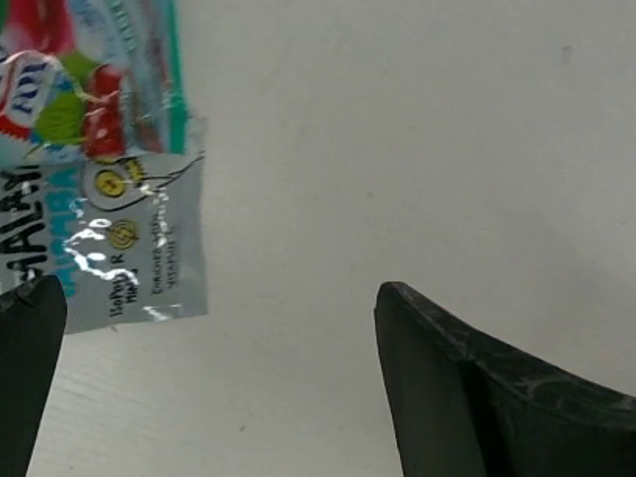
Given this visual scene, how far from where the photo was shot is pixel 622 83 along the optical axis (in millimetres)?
435

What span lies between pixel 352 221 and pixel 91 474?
178mm

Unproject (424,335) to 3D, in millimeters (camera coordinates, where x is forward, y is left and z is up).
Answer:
(114, -19, -17)

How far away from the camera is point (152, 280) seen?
0.879 feet

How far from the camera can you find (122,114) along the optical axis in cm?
21.9

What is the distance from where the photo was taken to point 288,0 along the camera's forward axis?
0.904ft

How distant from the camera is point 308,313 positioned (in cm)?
32.5

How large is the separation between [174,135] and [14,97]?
65 mm

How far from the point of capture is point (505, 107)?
37.4 cm

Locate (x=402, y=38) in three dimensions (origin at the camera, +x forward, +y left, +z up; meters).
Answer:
(0.318, -0.042, 0.102)

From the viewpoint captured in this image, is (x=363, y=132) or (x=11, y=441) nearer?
(x=11, y=441)

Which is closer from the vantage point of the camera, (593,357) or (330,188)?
(330,188)

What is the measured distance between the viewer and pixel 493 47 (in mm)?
356

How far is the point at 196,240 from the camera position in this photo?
277mm

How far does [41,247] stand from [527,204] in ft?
0.977

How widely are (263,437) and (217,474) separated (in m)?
0.030

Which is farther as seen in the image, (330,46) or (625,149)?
(625,149)

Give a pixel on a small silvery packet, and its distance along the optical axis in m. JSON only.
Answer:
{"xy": [78, 243], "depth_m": 0.243}
